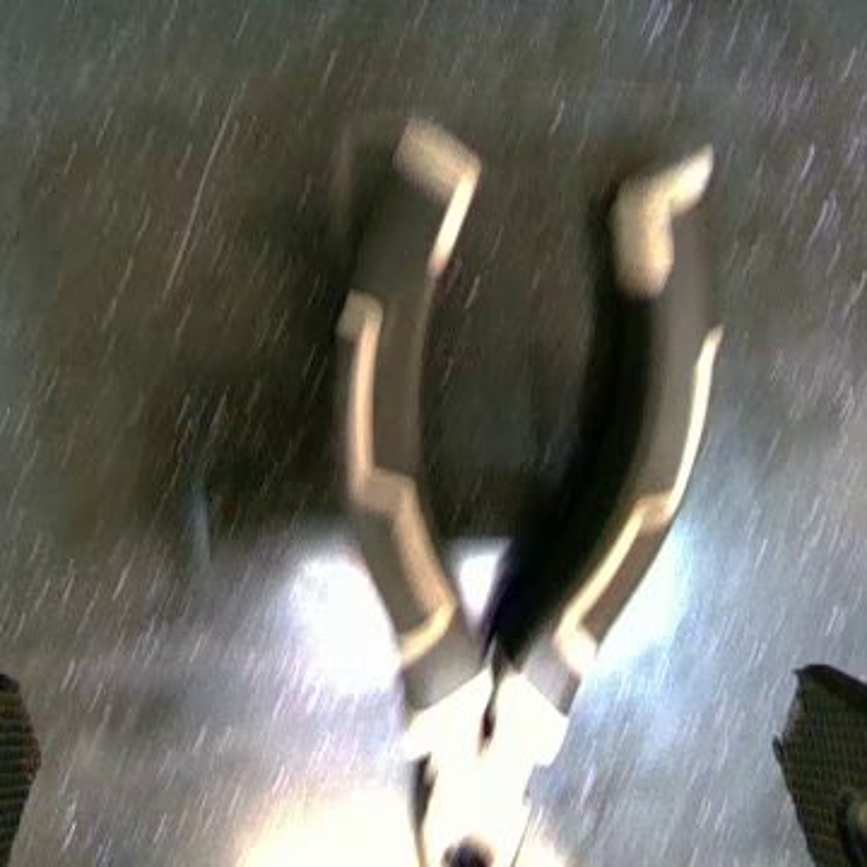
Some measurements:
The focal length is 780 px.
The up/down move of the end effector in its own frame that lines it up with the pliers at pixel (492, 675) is 2 centimeters down.
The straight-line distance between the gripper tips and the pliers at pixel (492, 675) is 4 centimeters.
